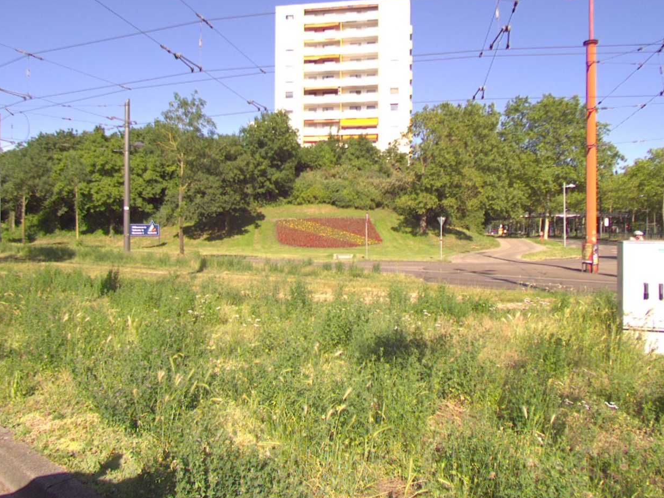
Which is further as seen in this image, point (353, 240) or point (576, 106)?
point (576, 106)

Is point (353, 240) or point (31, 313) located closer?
point (31, 313)

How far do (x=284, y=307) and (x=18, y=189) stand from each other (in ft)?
112

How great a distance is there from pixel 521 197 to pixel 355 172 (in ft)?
85.3

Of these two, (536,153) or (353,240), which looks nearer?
(353,240)

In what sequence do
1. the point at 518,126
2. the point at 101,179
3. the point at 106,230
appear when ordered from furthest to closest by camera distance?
the point at 518,126 → the point at 106,230 → the point at 101,179

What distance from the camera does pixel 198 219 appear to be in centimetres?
5265

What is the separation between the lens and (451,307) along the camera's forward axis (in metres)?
9.01

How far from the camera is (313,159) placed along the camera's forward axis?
58.8 metres

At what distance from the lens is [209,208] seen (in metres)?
42.4

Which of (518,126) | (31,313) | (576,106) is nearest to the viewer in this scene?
(31,313)

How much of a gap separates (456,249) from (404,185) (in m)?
7.53

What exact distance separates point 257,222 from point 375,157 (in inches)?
807

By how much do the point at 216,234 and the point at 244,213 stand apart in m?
5.95

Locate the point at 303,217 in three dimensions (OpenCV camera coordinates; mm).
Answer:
(-2850, -2967, 51468)

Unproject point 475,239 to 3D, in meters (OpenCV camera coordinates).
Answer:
(14.10, -0.91, 53.54)

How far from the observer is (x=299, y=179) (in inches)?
2175

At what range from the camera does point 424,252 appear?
43.4m

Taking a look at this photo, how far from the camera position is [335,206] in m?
53.5

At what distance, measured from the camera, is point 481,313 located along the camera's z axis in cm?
938

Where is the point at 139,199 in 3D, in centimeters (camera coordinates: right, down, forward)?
(-2175, -545, 5914)

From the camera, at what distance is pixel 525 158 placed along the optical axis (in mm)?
72678

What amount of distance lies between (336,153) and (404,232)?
1813 centimetres
